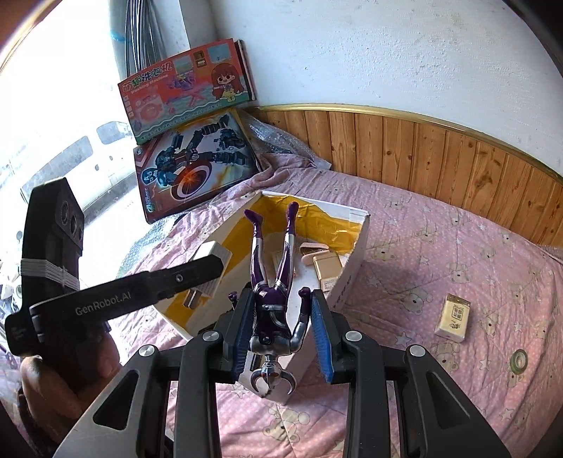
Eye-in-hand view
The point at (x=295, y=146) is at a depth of 0.717 m.
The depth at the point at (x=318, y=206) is 0.382 m.
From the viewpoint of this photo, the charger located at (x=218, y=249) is 0.170 m away.
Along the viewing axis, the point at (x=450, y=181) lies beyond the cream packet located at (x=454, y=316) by 0.198 m.
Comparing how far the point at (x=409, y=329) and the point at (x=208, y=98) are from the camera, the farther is the point at (x=208, y=98).
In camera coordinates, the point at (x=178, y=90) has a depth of 0.588 m.
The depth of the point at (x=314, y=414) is 0.220 m.
